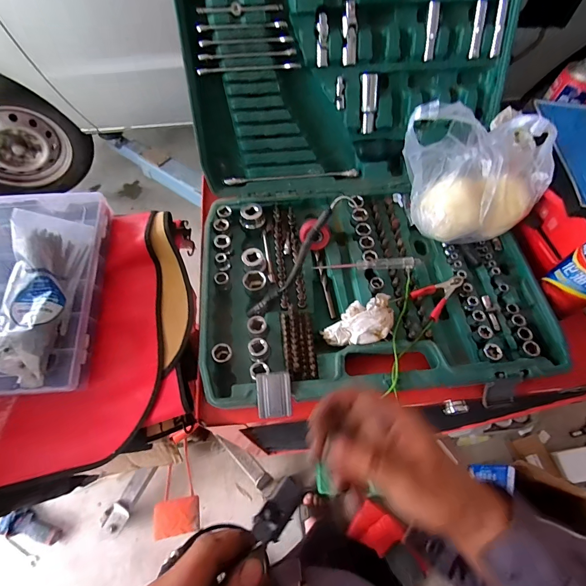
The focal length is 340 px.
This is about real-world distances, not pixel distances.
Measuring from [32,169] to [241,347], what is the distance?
180.5cm

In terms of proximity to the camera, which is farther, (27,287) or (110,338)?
(110,338)

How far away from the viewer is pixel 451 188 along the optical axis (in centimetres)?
44.5

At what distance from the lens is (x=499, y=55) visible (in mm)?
493

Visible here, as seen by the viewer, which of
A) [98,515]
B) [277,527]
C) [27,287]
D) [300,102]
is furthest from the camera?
[98,515]

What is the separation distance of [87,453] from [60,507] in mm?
1107

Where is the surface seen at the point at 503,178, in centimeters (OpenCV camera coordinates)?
(26.9, -14.6, 43.1)

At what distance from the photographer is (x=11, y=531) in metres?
1.122

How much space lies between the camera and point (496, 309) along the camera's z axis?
0.452 meters

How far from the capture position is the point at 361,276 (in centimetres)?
48.4

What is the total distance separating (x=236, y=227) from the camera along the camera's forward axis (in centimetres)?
53.7

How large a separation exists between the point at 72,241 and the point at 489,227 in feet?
1.826

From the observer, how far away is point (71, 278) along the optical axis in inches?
16.64

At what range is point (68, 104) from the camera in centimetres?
132.4

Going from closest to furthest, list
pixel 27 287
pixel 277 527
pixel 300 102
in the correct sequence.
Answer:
pixel 277 527 → pixel 27 287 → pixel 300 102

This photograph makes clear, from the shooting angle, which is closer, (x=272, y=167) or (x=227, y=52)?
(x=227, y=52)

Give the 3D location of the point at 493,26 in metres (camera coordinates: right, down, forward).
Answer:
(0.285, -0.378, 0.479)

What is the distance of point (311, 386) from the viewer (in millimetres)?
400

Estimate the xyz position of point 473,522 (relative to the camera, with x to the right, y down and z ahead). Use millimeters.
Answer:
(131, 166, 245)

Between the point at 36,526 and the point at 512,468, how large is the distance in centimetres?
155.1

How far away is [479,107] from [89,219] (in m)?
0.616

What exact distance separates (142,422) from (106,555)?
1103mm

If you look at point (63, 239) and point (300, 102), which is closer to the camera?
point (63, 239)
